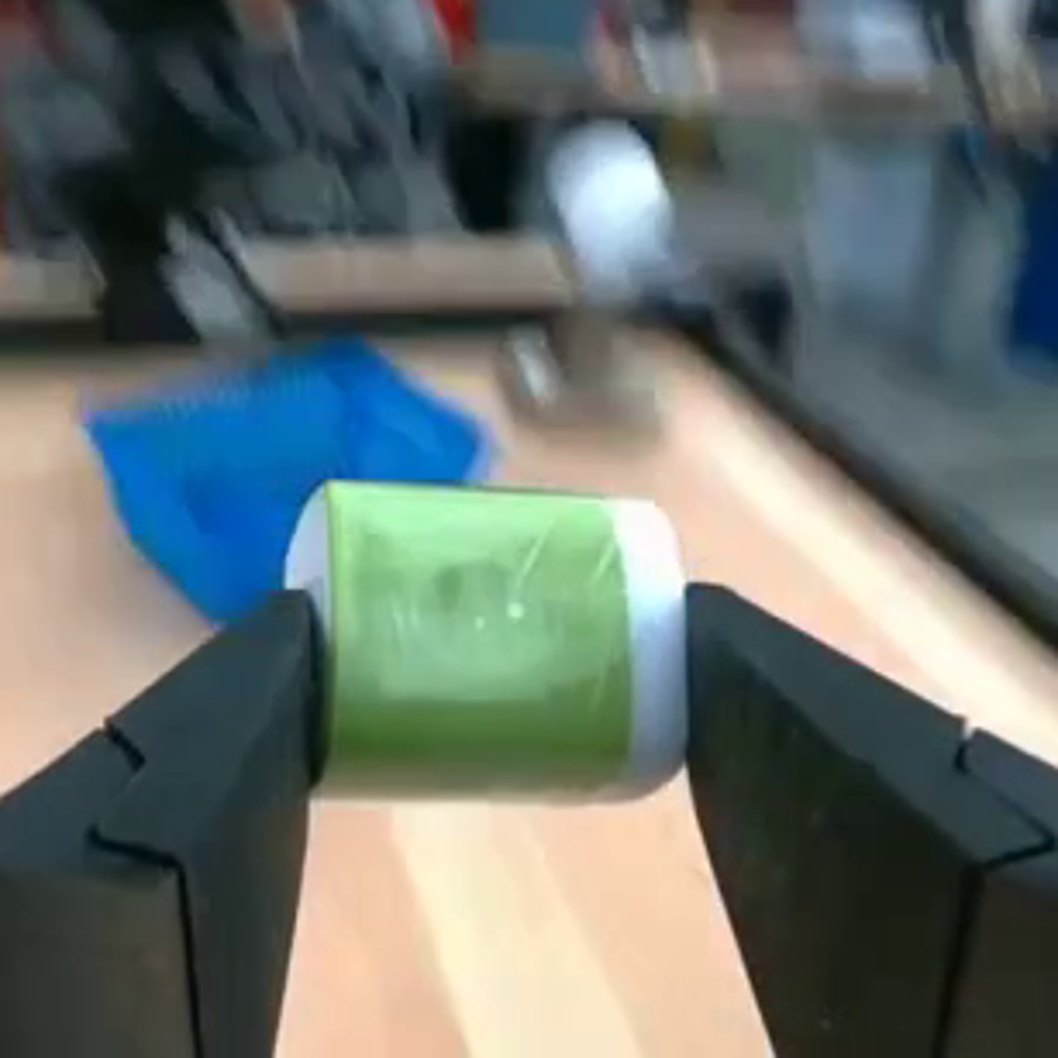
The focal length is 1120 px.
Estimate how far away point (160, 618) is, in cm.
46.1
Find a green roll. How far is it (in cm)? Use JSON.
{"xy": [484, 639], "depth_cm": 9.8}
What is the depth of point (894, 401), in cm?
257.9
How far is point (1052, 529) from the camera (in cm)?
211.2
